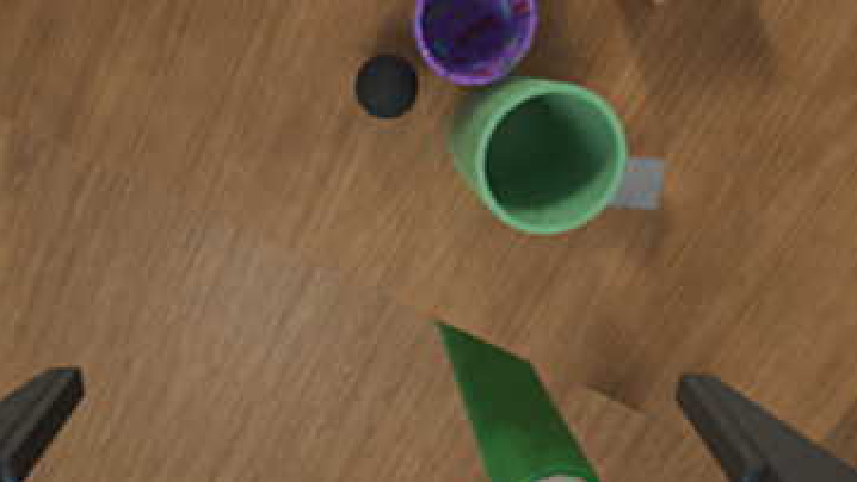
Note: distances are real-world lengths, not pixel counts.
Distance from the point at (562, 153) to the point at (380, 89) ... 0.137 metres
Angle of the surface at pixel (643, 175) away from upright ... 90°
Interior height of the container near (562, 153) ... 0.100 metres
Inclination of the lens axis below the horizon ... 70°
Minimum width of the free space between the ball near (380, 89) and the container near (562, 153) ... 0.030 metres
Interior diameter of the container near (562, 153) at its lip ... 0.076 metres
